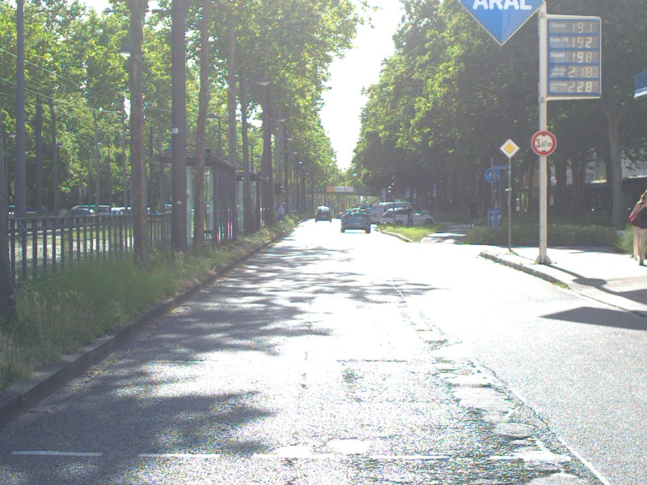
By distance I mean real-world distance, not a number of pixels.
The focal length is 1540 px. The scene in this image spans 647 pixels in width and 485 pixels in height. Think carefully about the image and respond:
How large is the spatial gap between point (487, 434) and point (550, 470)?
1.41 meters

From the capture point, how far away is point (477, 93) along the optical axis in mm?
75890

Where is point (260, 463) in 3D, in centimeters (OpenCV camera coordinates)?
(-37, 129, 903)

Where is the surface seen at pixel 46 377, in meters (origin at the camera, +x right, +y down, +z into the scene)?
(-2.18, 1.05, 12.15)

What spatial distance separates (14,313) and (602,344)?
665cm

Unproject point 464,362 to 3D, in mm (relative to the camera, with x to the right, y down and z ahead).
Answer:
(1392, 1177, 15154)

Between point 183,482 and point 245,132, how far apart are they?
4315 cm

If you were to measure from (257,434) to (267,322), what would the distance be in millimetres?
9451

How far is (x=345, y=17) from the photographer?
54.5 meters

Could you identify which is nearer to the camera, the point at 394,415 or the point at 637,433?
the point at 637,433

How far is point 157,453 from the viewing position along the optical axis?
938 centimetres

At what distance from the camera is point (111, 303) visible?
726 inches

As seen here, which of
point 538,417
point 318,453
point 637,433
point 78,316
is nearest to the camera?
point 318,453

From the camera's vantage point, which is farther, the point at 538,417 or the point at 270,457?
the point at 538,417

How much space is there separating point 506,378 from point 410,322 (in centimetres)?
632

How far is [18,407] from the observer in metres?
10.7

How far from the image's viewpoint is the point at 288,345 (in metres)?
16.6

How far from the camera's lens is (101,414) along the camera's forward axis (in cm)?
1100

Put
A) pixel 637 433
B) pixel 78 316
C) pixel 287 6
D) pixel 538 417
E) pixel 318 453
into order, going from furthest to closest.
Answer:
pixel 287 6 > pixel 78 316 > pixel 538 417 > pixel 637 433 > pixel 318 453

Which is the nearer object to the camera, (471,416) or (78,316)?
(471,416)

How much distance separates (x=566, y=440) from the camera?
32.8 ft

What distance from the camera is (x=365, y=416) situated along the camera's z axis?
11051 mm

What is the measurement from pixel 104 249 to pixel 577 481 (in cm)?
1763
